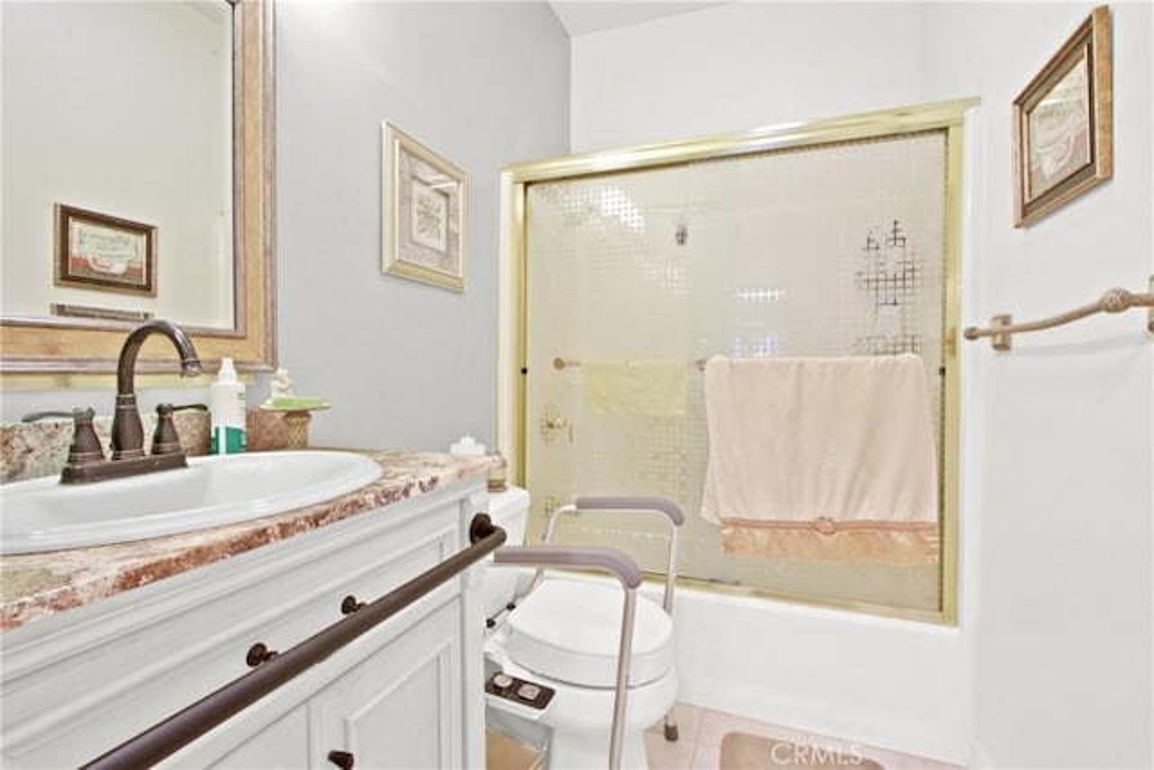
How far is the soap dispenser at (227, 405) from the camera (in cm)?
90.0
